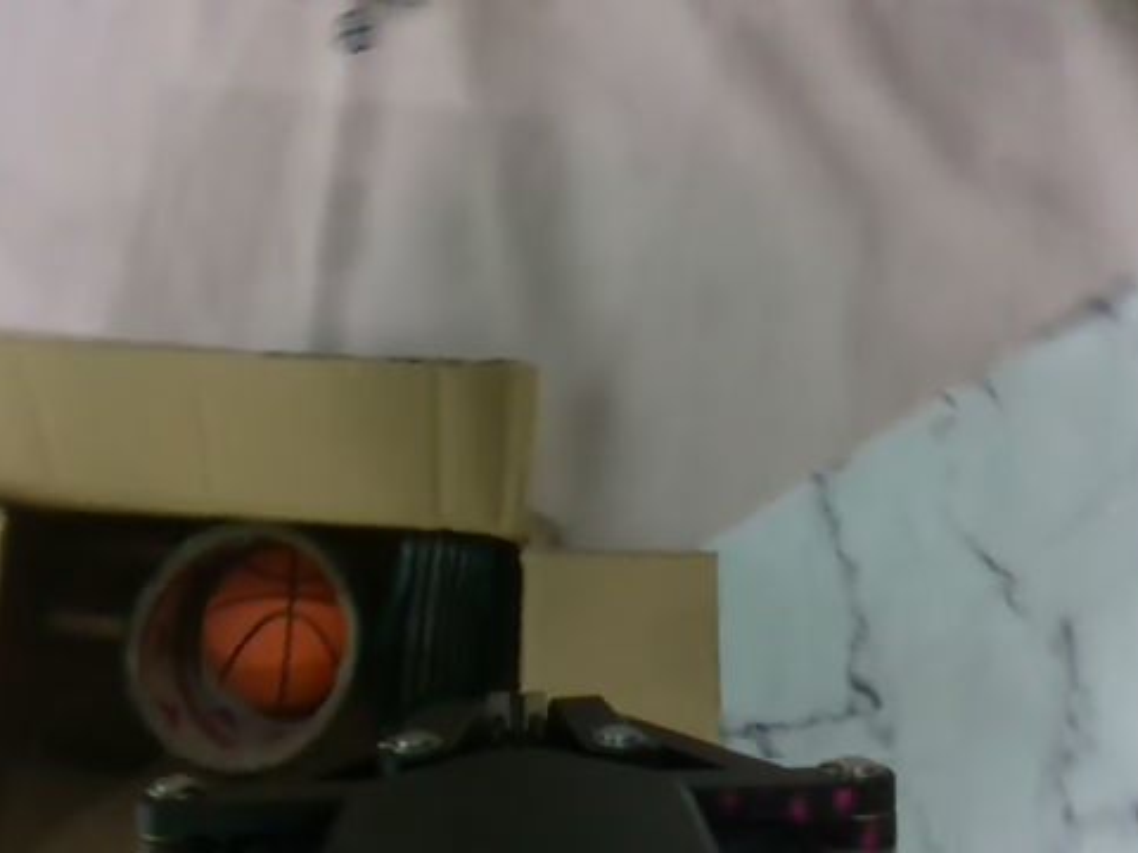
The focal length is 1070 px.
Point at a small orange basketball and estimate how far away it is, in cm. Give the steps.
Location: (273, 617)
Edge pixels: (251, 706), (299, 552)
Apparent span = √((299 − 251)² + (706 − 552)²) = 161 px
Physical span ≈ 5.9 cm
Depth = focal length × physical span / apparent span = 1070 × 5.9 / 161 = 39.2 cm
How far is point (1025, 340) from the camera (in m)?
0.444
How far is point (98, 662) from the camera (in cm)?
43.7
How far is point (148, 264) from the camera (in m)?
0.455
